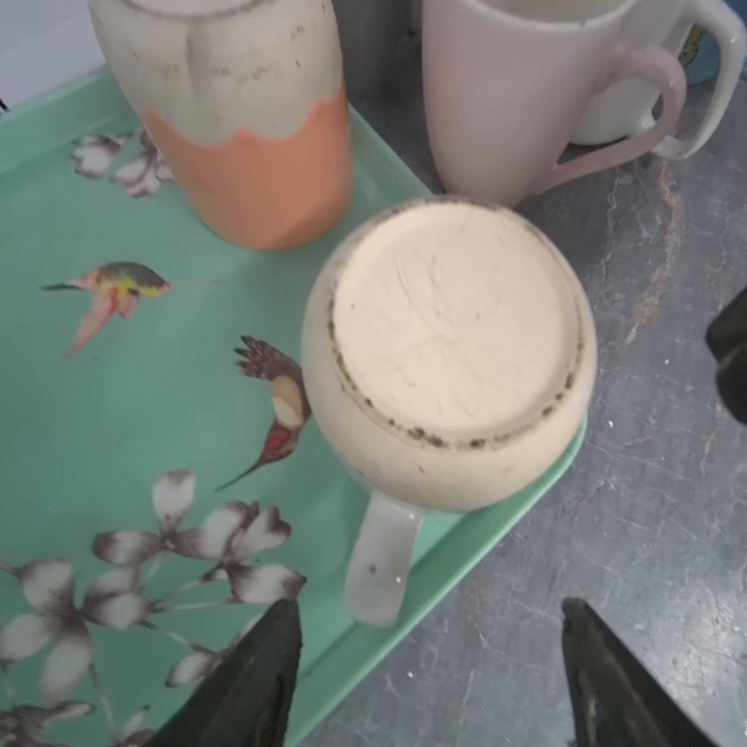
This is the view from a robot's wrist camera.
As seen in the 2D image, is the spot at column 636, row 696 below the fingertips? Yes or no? Yes.
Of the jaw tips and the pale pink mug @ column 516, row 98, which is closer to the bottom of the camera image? The jaw tips.
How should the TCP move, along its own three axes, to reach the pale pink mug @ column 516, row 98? Right: 1.3 inches; up: 4.2 inches; forward: 5.0 inches.
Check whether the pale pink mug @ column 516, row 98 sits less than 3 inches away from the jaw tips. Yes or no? No.
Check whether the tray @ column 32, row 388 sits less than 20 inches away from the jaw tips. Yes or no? Yes.
